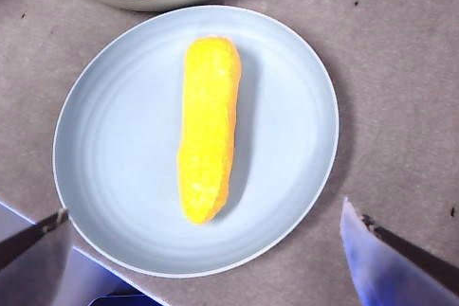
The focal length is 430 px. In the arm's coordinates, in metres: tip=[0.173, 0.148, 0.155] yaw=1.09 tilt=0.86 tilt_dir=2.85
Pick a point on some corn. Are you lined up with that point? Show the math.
Corn: pixel (213, 68)
Spot straight below the gripper: (258, 288)
Gap right in the picture ≈ -0.019 m
Gap up in the picture ≈ 0.134 m
Picture right, in the arm's axes = (cos(yaw), sin(yaw)) = (cos(1.09), sin(1.09)) = (0.462, 0.887)
Picture up, in the arm's axes = (-sin(yaw), cos(yaw)) = (-0.887, 0.462)
Move = gap right × picture right + gap up × picture up = -0.019 × (0.462, 0.887) + 0.134 × (-0.887, 0.462) = (-0.128, 0.045) m
Goal = tip + move = (0.173, 0.148) + (-0.128, 0.045) = (0.045, 0.193) m
Distance to move = √((-0.128)² + 0.045²) = 0.136 m
Lined up (within 0.02 m)? 0.136 ≥ 0.02, so no
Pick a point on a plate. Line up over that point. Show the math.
Plate: pixel (119, 126)
Spot straight below the gripper: (258, 288)
Gap right in the picture ≈ -0.100 m
Gap up in the picture ≈ 0.119 m
Picture right, in the arm's axes = (cos(yaw), sin(yaw)) = (cos(1.09), sin(1.09)) = (0.462, 0.887)
Picture up, in the arm's axes = (-sin(yaw), cos(yaw)) = (-0.887, 0.462)
Move = gap right × picture right + gap up × picture up = -0.100 × (0.462, 0.887) + 0.119 × (-0.887, 0.462) = (-0.152, -0.034) m
Goal = tip + move = (0.173, 0.148) + (-0.152, -0.034) = (0.021, 0.114) m
Distance to move = √((-0.152)² + (-0.034)²) = 0.156 m
Lined up already (within 0.02 m)? 0.156 ≥ 0.02, so no
